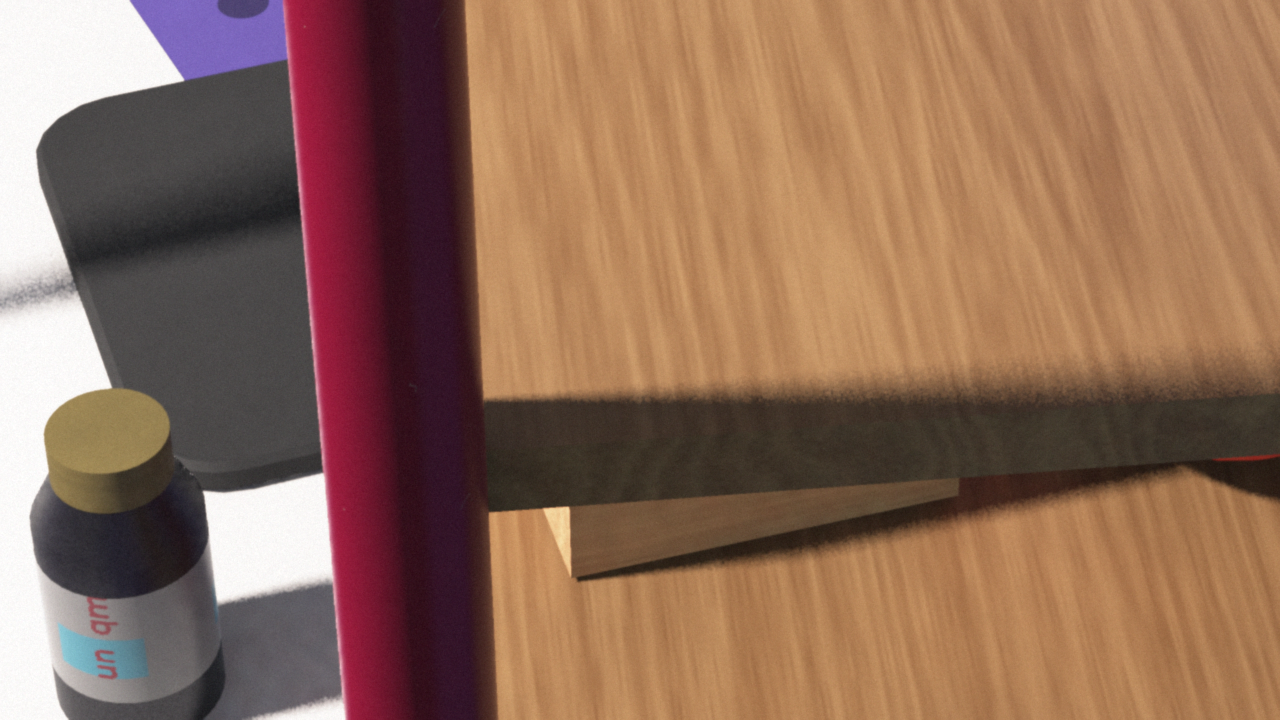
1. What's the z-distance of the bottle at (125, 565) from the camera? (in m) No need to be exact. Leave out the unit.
0.90
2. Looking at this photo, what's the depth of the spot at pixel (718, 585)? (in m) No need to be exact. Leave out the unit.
0.72
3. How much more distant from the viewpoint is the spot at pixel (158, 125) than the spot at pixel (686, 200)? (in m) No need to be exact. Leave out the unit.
0.58
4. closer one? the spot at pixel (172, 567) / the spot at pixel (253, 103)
spot at pixel (172, 567)
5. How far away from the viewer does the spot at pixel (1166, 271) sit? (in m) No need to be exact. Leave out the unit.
0.51
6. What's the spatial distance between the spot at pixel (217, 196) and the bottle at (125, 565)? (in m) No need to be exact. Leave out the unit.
0.21
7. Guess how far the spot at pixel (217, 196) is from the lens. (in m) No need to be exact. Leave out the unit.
1.08
